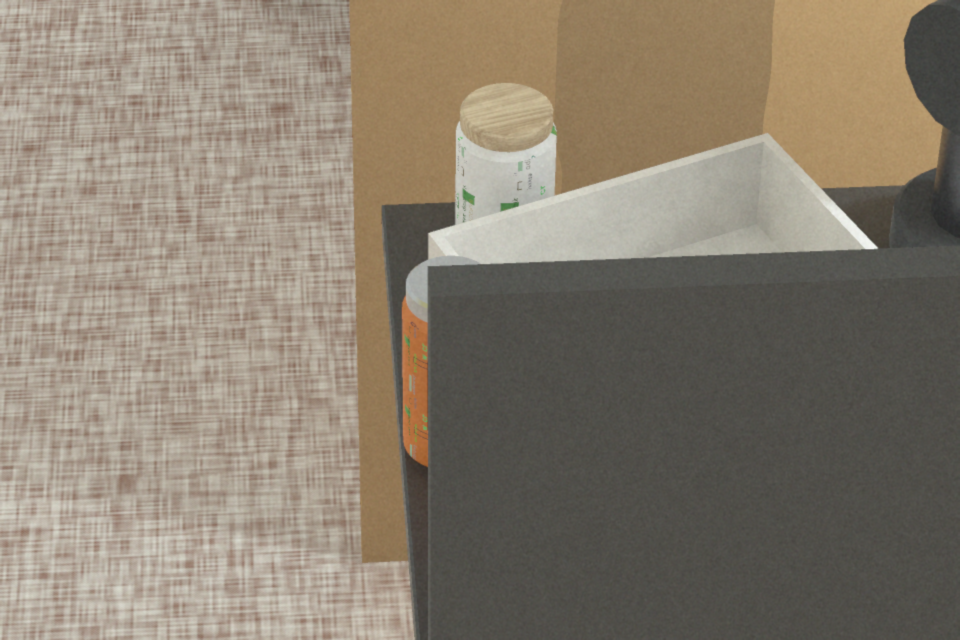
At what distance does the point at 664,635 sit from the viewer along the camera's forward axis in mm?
1325

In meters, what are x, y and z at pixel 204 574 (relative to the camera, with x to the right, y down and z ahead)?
(-0.259, 0.239, 2.724)

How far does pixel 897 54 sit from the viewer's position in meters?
2.406

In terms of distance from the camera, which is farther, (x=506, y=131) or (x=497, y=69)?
(x=497, y=69)

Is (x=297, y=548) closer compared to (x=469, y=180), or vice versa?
(x=469, y=180)

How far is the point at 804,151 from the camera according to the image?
246.4 centimetres

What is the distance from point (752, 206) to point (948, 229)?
0.139 meters

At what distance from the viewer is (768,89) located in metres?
2.419

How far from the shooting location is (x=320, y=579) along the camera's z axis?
2.720m

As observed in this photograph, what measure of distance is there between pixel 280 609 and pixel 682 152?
1.942 ft

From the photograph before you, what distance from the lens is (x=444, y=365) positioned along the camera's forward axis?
1210mm

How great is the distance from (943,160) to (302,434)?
105.6 cm

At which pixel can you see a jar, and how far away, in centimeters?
[503,150], 193.6 centimeters

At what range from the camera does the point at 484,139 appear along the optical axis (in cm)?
193.4

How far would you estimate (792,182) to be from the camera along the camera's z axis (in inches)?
77.86

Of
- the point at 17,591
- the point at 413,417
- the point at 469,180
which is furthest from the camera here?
the point at 17,591

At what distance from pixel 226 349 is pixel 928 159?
0.828 metres

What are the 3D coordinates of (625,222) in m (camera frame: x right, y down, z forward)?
(0.100, -0.067, 1.985)
